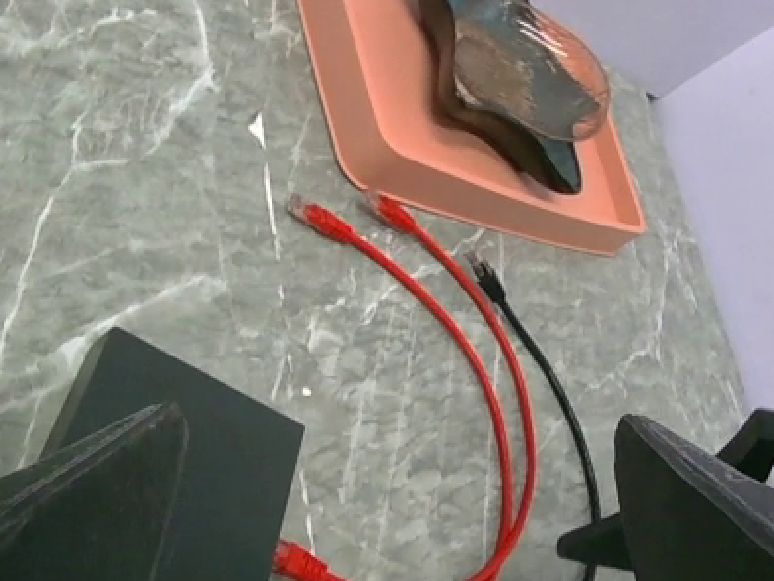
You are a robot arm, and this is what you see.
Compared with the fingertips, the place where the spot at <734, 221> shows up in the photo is higher.
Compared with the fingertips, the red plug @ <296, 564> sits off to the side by 53 millimetres to the left.
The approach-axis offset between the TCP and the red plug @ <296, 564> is 58 millimetres.
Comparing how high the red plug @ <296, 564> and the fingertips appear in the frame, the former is lower.
